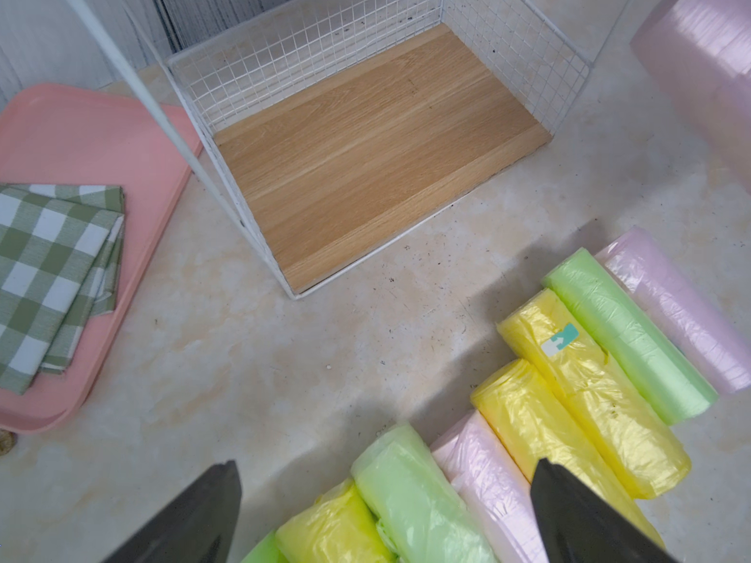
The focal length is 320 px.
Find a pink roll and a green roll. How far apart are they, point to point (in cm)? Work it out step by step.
Pink roll: pixel (686, 316), depth ≈ 23.9 cm
Green roll: pixel (670, 383), depth ≈ 22.0 cm
Gap in the image plane ≈ 5.0 cm
Depth gap = 23.9 - 22.0 = 1.9 cm
Distance = sqrt(gap in the image plane^2 + depth gap^2) = sqrt(5.0^2 + 1.9^2) = 5.3 cm
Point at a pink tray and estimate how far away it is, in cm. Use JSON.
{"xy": [67, 135], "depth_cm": 33.6}
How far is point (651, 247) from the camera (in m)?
0.258
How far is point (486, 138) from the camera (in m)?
0.321
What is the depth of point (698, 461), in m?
0.247
